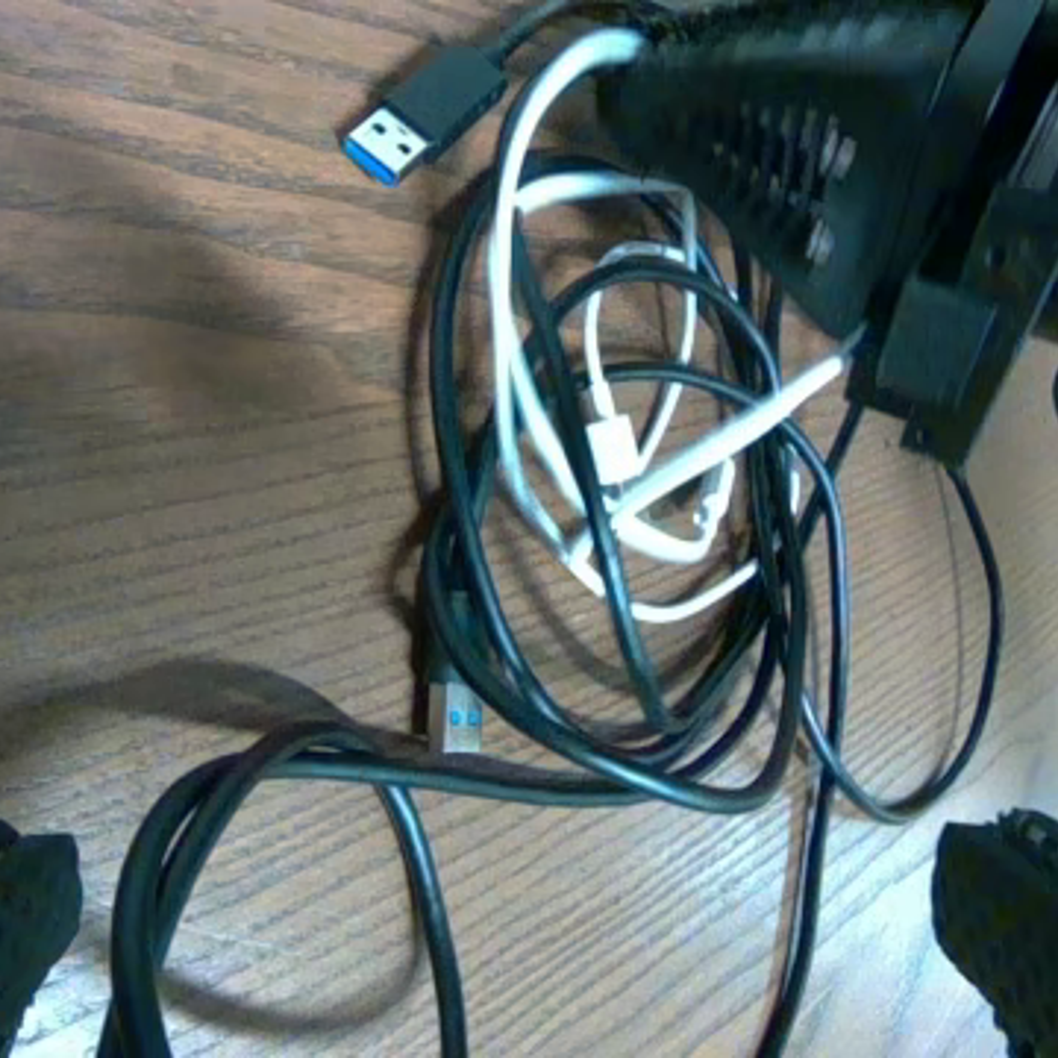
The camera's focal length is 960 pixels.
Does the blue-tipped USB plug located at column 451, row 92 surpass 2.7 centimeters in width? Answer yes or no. no
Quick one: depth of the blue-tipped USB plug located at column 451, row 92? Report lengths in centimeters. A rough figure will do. 19 centimeters
